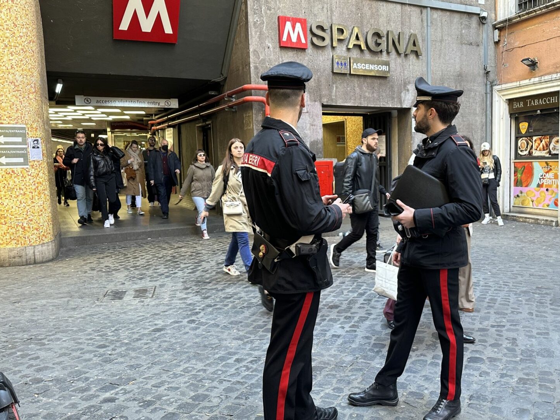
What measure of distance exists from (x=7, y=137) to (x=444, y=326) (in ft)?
23.6

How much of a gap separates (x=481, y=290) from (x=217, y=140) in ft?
26.4

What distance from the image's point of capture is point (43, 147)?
8081 mm

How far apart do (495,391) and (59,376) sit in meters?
3.23

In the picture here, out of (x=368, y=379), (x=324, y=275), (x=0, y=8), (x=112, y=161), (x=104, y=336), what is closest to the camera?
(x=324, y=275)

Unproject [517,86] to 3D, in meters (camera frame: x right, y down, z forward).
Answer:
(5.86, -3.03, 11.82)

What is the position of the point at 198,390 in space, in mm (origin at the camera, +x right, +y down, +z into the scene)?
(-582, 1290, 3428)

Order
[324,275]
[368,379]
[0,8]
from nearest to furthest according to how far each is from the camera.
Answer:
[324,275] → [368,379] → [0,8]

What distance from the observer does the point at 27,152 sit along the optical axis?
302 inches

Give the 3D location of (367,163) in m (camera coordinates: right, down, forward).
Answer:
(1.27, -0.67, 6.95)

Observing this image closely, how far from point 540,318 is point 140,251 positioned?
21.3 ft

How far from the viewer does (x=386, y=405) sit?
3.14 m

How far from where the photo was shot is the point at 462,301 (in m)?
4.85

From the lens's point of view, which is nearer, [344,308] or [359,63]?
[344,308]

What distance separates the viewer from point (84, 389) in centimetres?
350

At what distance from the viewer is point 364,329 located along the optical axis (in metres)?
4.53

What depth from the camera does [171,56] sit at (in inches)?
409

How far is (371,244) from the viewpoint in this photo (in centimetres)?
680

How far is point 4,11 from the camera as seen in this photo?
24.0 ft

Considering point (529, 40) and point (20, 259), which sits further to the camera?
point (529, 40)

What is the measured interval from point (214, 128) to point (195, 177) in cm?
288

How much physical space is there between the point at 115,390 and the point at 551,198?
436 inches
